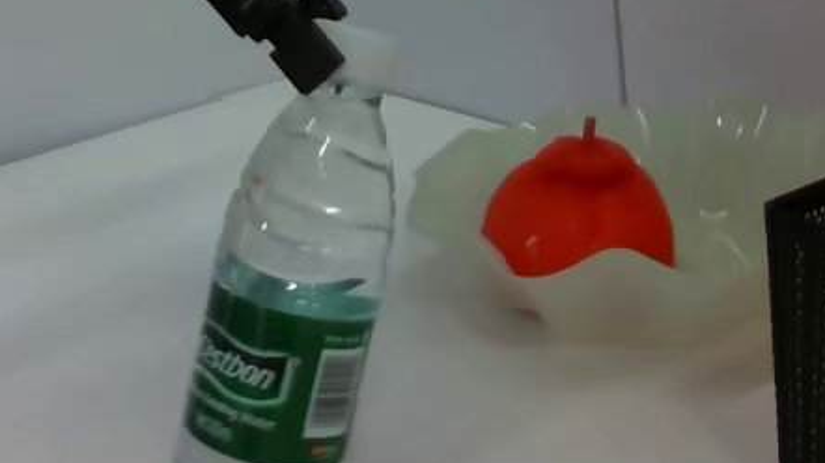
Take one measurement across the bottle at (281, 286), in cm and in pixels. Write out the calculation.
True span ≈ 5.7 cm
Opposite edges: (215, 273), (377, 307)
Span in the image = √((377 - 215)² + (307 - 273)²) = 166 px
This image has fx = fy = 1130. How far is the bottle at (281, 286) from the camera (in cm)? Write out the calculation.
Depth = focal length × true span / span in the image = 1130 × 5.7 / 166 = 38.8 cm
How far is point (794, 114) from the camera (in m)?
0.566
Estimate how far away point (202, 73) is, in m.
1.017
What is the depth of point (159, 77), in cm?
100.0
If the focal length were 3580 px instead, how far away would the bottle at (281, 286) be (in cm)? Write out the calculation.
Depth = focal length × true span / span in the image = 3580 × 5.7 / 166 = 122.9 cm
